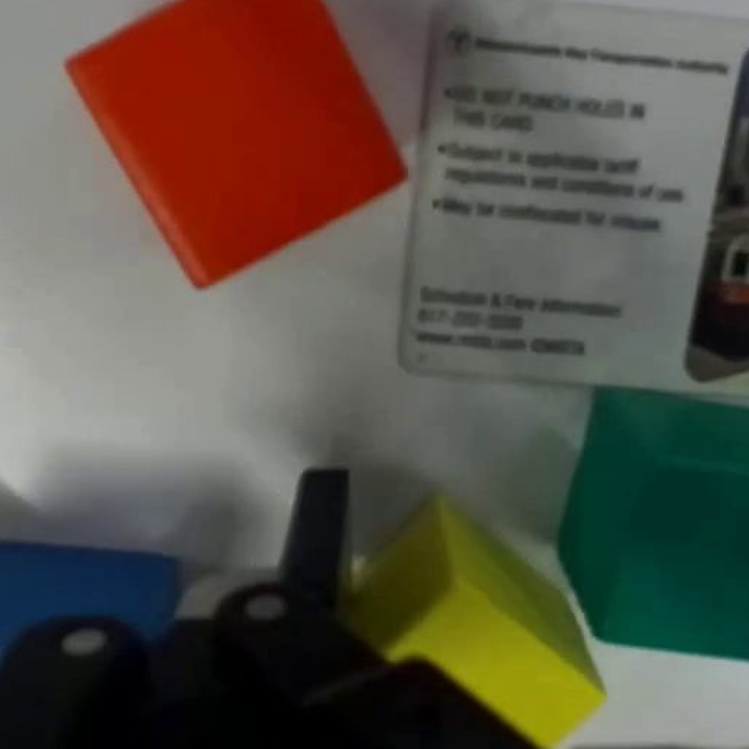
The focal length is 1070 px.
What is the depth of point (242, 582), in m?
0.12
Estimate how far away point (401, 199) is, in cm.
15.2
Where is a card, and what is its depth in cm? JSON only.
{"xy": [704, 199], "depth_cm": 15.4}
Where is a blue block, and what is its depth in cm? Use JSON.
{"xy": [46, 587], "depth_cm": 15.4}
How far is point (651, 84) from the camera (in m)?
0.15
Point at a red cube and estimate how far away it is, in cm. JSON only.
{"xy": [239, 119], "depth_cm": 11.8}
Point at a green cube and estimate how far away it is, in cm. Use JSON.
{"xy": [711, 528], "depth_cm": 14.0}
